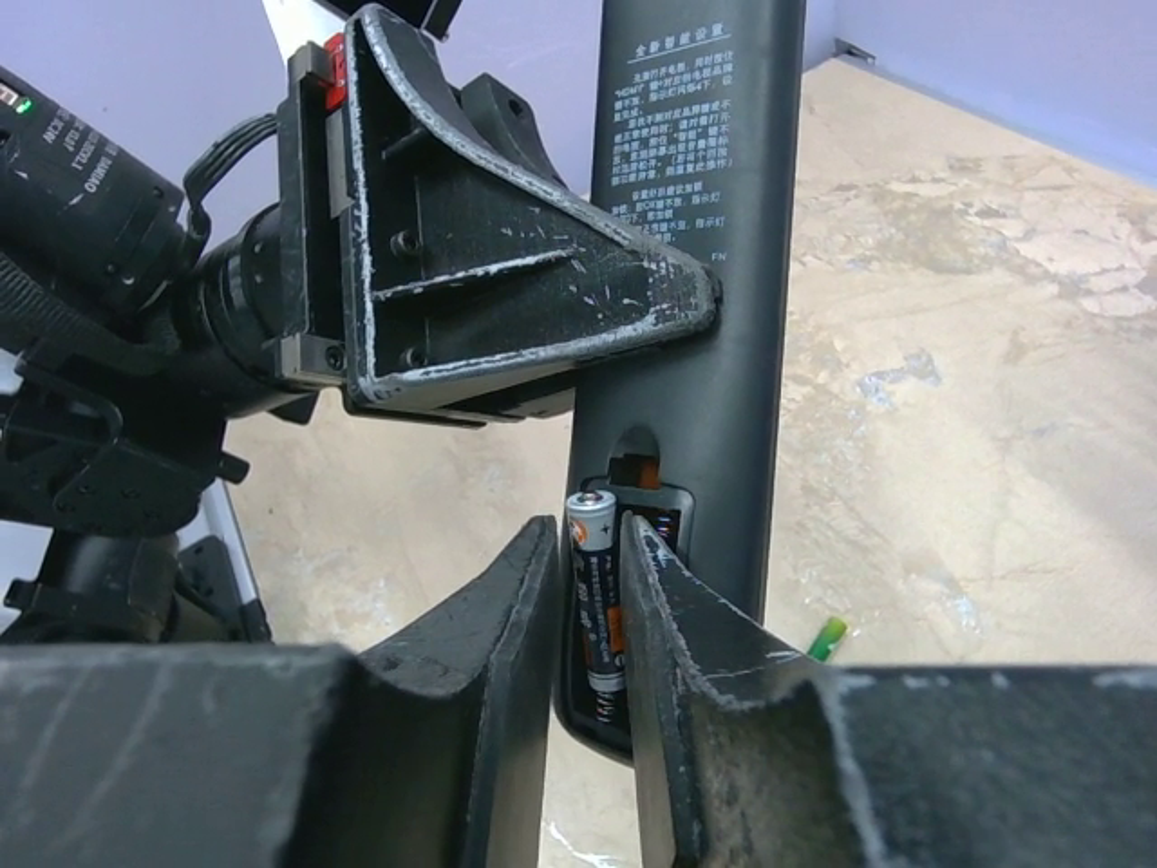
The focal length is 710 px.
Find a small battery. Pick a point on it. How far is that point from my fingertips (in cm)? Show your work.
Where the fingertips would meet: pixel (586, 530), depth ~ 14.9 cm
Small battery: pixel (592, 510), depth ~ 14.1 cm
Ahead = object depth - fingertip depth = 14.1 - 14.9 = -0.8 cm
Right of the fingertips ~ 0.1 cm
Down from the fingertips ~ -0.5 cm
Distance = sqrt(ahead**2 + right**2 + down**2) = sqrt((-0.8)**2 + 0.1**2 + (-0.5)**2) = 0.9 cm
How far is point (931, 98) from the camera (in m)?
0.649
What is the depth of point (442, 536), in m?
0.479
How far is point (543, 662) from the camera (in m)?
0.114
